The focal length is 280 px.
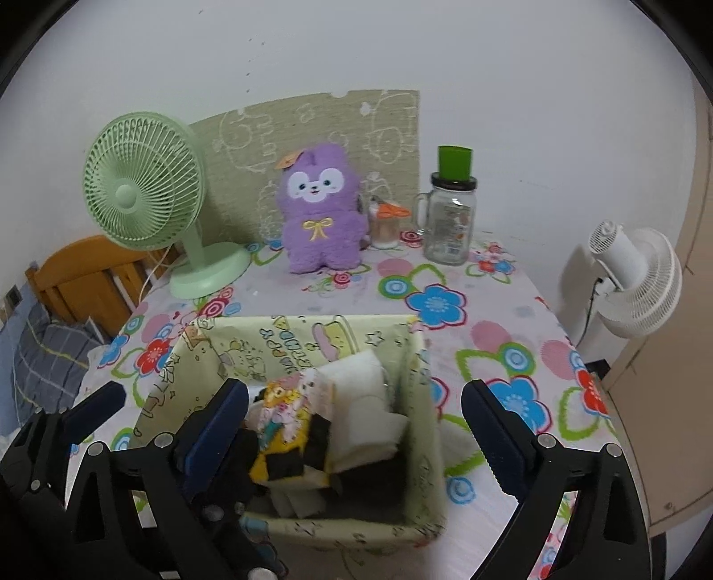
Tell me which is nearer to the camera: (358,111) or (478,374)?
(478,374)

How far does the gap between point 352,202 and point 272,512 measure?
42.0cm

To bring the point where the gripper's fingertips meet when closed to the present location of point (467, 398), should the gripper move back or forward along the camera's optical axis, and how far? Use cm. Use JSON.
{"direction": "back", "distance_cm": 2.4}

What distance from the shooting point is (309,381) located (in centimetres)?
16.6

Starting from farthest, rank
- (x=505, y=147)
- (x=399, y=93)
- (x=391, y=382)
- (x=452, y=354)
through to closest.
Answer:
1. (x=505, y=147)
2. (x=399, y=93)
3. (x=452, y=354)
4. (x=391, y=382)

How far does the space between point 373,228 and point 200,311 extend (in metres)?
0.321

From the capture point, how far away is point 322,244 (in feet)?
1.351

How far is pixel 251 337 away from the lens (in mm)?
218

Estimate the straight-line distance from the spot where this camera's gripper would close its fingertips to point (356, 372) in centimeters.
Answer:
6.0

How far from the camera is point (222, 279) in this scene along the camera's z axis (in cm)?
43.5

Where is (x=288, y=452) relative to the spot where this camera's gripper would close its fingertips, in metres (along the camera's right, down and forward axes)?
(-0.039, 0.047, 0.008)

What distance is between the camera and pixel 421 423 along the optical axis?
145mm

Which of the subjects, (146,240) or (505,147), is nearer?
(146,240)

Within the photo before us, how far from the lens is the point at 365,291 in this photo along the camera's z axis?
39.4 centimetres

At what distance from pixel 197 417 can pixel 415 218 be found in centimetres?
50.8

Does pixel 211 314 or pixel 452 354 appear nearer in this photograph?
pixel 452 354

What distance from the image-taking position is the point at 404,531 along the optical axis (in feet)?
0.301

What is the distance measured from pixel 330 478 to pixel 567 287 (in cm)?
82.5

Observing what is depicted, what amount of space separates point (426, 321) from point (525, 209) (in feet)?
1.348

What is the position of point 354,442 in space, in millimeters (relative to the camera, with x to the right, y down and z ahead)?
(0, 79, 144)

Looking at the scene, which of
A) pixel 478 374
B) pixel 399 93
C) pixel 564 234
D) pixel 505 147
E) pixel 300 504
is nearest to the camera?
pixel 300 504

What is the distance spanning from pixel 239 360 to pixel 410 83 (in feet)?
1.649

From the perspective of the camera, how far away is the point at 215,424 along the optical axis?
0.262 ft

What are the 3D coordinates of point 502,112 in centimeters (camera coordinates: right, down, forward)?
(28.7, -37.2, 37.6)

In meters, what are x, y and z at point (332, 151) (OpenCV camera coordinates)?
(-0.038, -0.269, 0.425)

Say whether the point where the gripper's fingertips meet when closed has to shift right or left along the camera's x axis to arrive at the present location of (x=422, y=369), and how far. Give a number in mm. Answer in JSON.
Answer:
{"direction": "right", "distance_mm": 41}

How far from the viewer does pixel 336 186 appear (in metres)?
0.406
